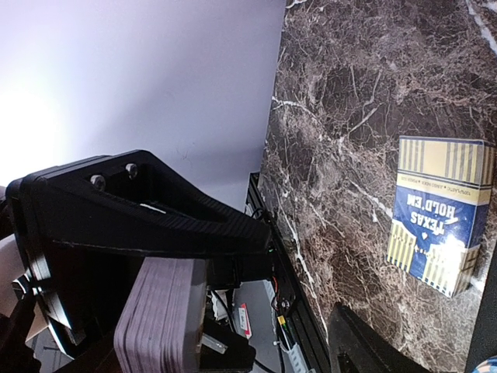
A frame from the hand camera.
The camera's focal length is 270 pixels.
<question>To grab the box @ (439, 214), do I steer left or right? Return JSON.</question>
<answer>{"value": "right"}</answer>
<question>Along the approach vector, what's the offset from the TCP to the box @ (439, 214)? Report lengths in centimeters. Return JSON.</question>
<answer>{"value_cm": 4.5}</answer>
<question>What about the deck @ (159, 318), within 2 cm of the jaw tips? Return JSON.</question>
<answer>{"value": false}</answer>
